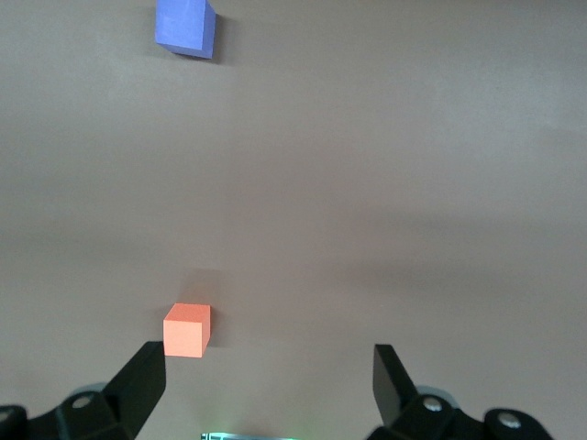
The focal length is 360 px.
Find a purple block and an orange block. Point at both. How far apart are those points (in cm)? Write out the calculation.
Purple block: pixel (186, 27), depth: about 44.3 cm
Orange block: pixel (187, 330), depth: about 55.4 cm
Offset in the image plane: about 41.6 cm
Depth offset = 55.4 - 44.3 = 11.1 cm
Total distance = sqrt(offset in the image plane^2 + depth offset^2) = sqrt(41.6^2 + 11.1^2) = 43.1 cm
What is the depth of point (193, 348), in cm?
56.1
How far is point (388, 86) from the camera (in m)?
0.521
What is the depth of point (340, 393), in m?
0.660
